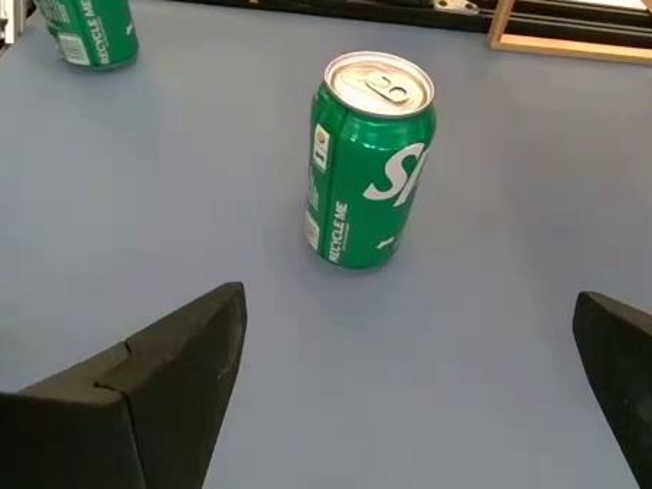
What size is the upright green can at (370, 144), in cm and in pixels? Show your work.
True size ~ 12.7 cm
Opposite edges: (364, 268), (376, 52)
Size in the image = sqrt((376 - 364)**2 + (268 - 52)**2) = 216 px
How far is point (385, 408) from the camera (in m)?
0.25
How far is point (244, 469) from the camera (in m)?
0.22
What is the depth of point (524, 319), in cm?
30.0
